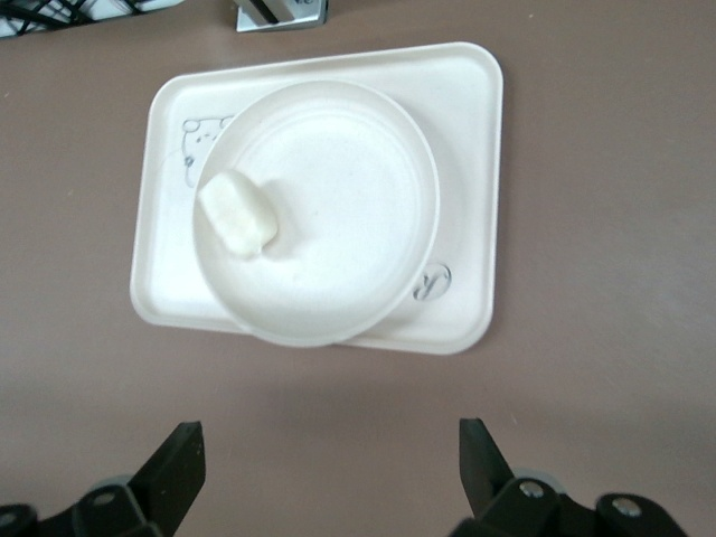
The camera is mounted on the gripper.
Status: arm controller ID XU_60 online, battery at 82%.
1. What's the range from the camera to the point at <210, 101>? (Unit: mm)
379 millimetres
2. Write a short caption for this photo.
White item on tableware below a robot gripper
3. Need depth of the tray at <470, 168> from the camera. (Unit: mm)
300 millimetres
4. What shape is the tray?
Rectangle with rounded corners
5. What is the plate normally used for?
Serving or holding food
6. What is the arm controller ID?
The arm controller ID is XU_60.
